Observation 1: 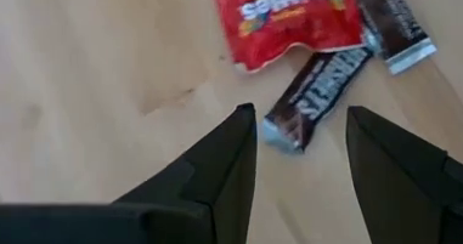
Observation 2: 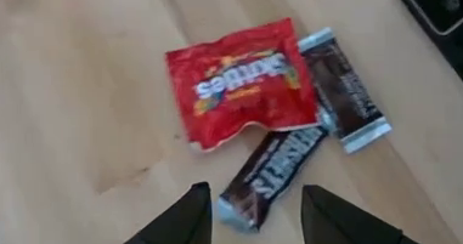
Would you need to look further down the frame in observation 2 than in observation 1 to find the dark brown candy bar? yes
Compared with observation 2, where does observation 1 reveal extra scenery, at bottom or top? bottom
